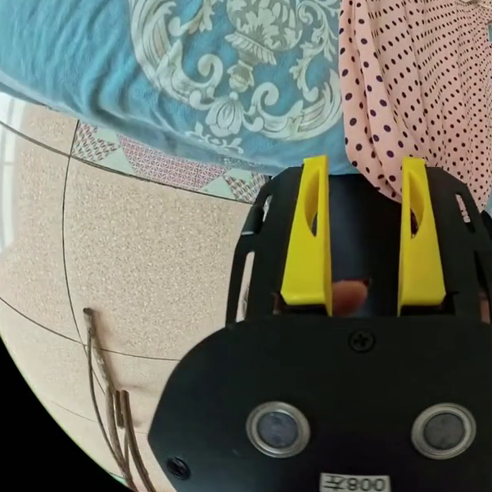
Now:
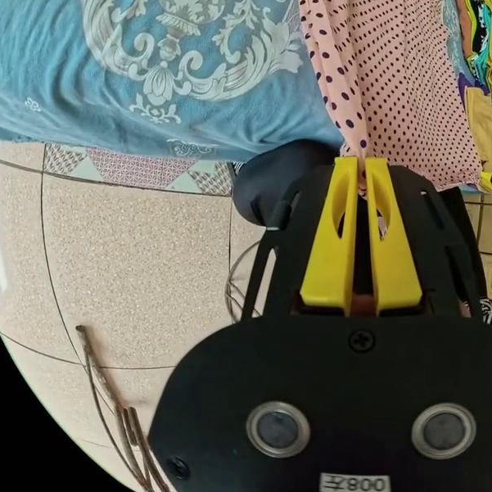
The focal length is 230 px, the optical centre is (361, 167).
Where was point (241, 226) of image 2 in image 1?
hidden
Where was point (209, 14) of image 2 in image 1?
[286, 40]
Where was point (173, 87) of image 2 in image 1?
[243, 121]
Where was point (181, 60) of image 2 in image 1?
[254, 93]
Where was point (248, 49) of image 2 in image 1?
[326, 85]
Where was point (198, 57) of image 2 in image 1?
[273, 91]
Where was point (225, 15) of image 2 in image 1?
[303, 43]
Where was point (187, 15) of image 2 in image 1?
[261, 38]
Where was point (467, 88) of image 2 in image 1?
out of view
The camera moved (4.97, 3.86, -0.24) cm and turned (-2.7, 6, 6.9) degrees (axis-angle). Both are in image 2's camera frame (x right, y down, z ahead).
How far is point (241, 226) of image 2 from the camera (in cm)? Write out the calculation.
Same point in image 1: hidden, so can't triangulate
Depth ≈ 69.0 cm
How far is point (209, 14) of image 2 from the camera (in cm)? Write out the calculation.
Same point in image 1: (286, 40)
Lens distortion: too large to triangulate
Depth ≈ 16.0 cm
